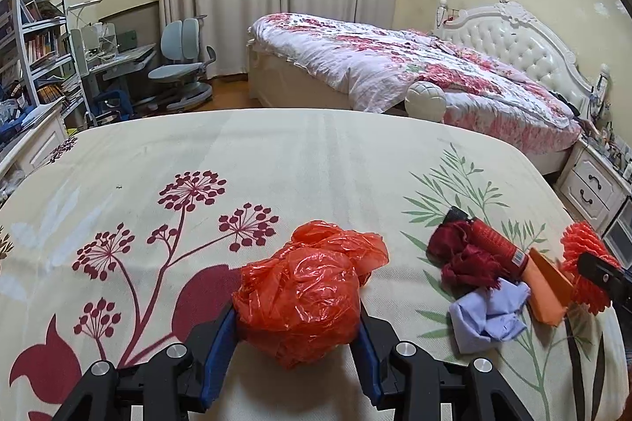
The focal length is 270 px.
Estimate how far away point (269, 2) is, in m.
1.876
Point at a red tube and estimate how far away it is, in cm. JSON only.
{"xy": [502, 247], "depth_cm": 13.8}
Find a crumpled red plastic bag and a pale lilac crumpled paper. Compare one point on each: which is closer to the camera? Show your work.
Crumpled red plastic bag: pixel (303, 300), depth ≈ 9.1 cm
Pale lilac crumpled paper: pixel (486, 319), depth ≈ 11.1 cm
Compare the depths: 9.1 < 11.1
Answer: crumpled red plastic bag
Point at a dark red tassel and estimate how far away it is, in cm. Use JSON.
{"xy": [459, 253], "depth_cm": 14.1}
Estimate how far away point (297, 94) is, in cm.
103.8
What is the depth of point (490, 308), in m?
0.114
